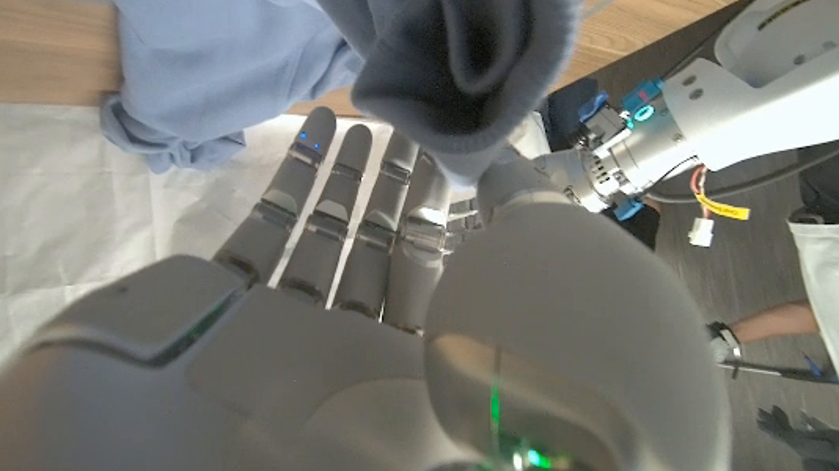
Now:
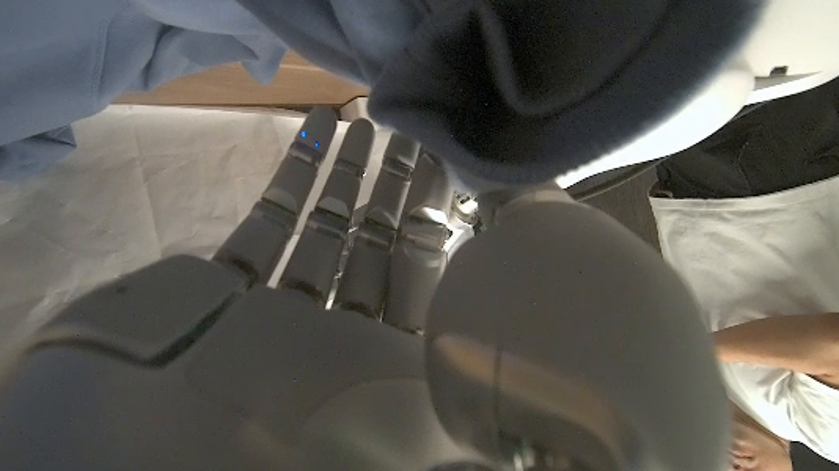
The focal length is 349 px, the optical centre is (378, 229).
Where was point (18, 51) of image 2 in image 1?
[247, 67]
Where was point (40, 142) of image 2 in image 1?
[223, 141]
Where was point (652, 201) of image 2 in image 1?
[793, 228]
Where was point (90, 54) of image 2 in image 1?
[287, 69]
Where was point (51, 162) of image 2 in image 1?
[227, 157]
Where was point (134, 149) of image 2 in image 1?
[283, 151]
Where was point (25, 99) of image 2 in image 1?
[238, 104]
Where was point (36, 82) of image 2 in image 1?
[249, 91]
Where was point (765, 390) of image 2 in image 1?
out of view
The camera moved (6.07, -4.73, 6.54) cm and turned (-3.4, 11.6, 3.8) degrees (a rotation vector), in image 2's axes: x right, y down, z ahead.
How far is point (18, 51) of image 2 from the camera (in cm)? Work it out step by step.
Match in image 1: (247, 67)
Lens distortion: small, but non-square pixels can throw off triangulation
Estimated depth ≈ 29.9 cm
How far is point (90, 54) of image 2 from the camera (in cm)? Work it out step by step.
Match in image 1: (287, 69)
Lens distortion: small, but non-square pixels can throw off triangulation
Estimated depth ≈ 33.3 cm
